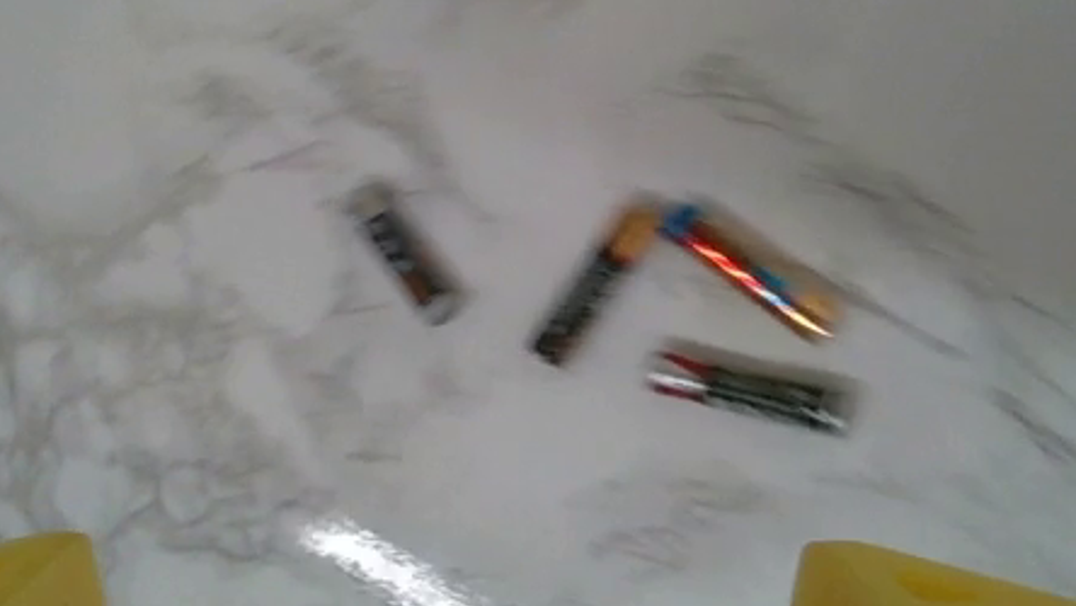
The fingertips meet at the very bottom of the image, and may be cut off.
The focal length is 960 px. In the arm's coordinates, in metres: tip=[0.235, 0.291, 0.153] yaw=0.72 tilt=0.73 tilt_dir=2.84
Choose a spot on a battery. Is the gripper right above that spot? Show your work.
Battery: at (427, 282)
Spot straight below the gripper: (708, 469)
Error right in the picture ≈ -0.068 m
Error up in the picture ≈ 0.045 m
Picture right, in the arm's axes = (cos(yaw), sin(yaw)) = (cos(0.72), sin(0.72)) = (0.752, 0.659)
Picture up, in the arm's axes = (-sin(yaw), cos(yaw)) = (-0.659, 0.752)
Move = error right × picture right + error up × picture up = -0.068 × (0.752, 0.659) + 0.045 × (-0.659, 0.752) = (-0.081, -0.011) m
Goal = tip + move = (0.235, 0.291) + (-0.081, -0.011) = (0.154, 0.280) m
Distance to move = √((-0.081)² + (-0.011)²) = 0.082 m
Lined up (within 0.02 m)? 0.082 ≥ 0.02, so no
